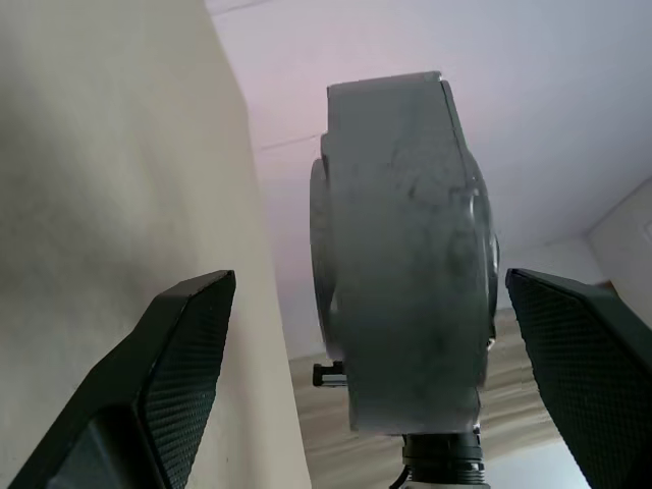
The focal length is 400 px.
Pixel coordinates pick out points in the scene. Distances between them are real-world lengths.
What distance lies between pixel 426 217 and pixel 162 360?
5.7 cm

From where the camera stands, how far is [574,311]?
0.243ft

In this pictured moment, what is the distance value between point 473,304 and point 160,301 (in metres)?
0.061

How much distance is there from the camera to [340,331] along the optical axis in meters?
0.089

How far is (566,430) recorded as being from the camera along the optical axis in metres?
0.079

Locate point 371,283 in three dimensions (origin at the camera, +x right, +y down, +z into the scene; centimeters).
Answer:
(0.9, 0.7, 7.9)

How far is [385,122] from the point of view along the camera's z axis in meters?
0.093

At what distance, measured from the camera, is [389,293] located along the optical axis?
7.8 centimetres

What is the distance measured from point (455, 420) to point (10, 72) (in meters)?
0.191

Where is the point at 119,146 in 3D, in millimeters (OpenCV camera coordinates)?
(-115, -57, 222)

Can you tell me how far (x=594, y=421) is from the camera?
7.0 centimetres

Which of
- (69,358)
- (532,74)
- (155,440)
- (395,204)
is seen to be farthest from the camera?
(532,74)

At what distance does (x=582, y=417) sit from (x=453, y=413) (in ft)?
0.097

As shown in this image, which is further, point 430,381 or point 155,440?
point 430,381

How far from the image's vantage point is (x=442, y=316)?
0.078m

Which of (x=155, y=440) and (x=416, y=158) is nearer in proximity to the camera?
(x=155, y=440)

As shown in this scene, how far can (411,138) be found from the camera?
0.301ft
